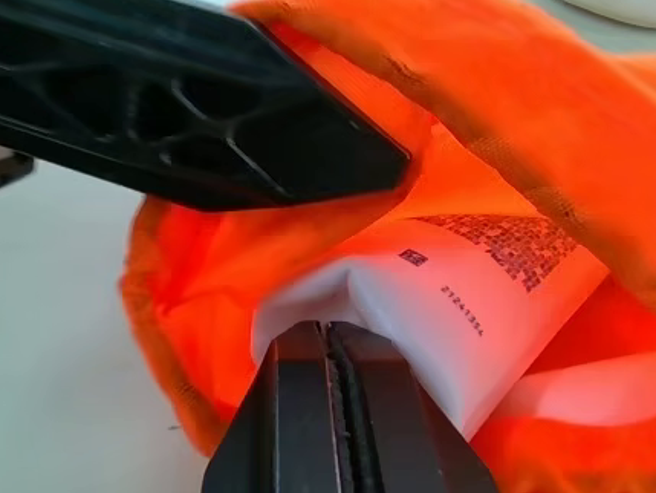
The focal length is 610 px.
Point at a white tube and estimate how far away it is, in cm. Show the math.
Position in the image: (471, 293)
Edges: (347, 243), (514, 382)
Apparent size = √((514 - 347)² + (382 - 243)²) = 217 px
Physical size ≈ 3.5 cm
Distance = focal length · physical size / apparent size = 610 · 3.5 / 217 = 9.8 cm
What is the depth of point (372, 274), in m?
0.093
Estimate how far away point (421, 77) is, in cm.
8.4
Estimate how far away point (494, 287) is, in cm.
9.9
